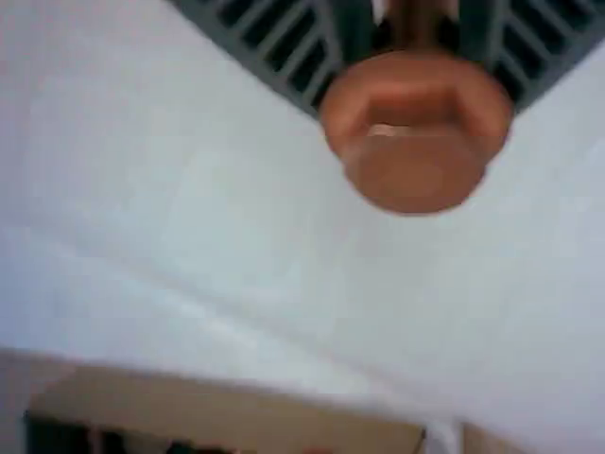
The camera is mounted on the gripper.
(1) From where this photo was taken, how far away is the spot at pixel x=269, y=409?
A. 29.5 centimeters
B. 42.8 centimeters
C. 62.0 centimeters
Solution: A. 29.5 centimeters
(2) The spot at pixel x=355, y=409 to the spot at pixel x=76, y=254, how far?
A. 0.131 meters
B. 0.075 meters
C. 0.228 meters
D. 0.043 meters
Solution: C. 0.228 meters
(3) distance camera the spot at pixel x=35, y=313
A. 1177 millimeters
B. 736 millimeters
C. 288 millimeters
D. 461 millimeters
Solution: C. 288 millimeters
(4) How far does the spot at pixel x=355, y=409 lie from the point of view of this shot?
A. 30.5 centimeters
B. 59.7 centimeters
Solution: A. 30.5 centimeters
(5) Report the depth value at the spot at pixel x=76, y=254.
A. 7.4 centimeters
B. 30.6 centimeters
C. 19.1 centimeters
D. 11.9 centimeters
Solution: B. 30.6 centimeters
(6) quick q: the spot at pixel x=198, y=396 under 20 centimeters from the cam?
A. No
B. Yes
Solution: A. No
